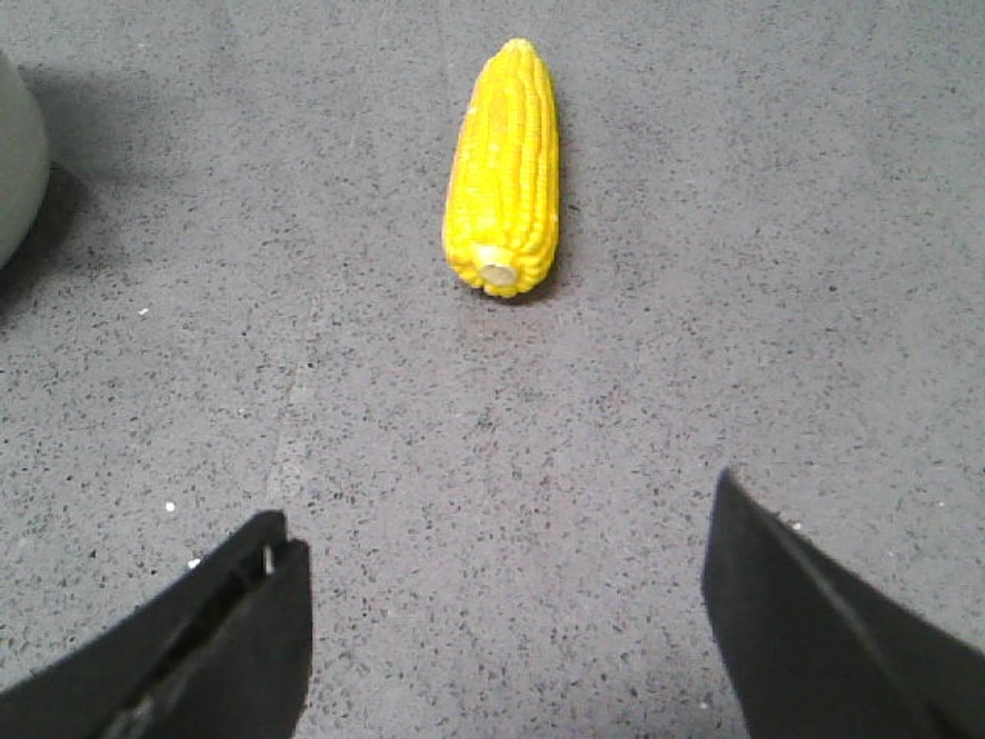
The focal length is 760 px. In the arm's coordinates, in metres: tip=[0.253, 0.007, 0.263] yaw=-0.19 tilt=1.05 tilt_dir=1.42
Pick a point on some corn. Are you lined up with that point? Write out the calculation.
Corn: pixel (500, 207)
Going straight down, the gripper lands: below the image
Offset right in the image ≈ -0.005 m
Offset up in the image ≈ 0.206 m
Image right, in the arm's axes = (cos(yaw), sin(yaw)) = (cos(-0.19), sin(-0.19)) = (0.982, -0.189)
Image up, in the arm's axes = (-sin(yaw), cos(yaw)) = (0.189, 0.982)
Move = offset right · image right + offset up · image up = -0.005 · (0.982, -0.189) + 0.206 · (0.189, 0.982) = (0.034, 0.203) m
Goal = tip + move = (0.253, 0.007) + (0.034, 0.203) = (0.287, 0.210) m
Length of the move = √(0.034² + 0.203²) = 0.206 m
Lined up (within 0.02 m)? 0.206 ≥ 0.02, so no
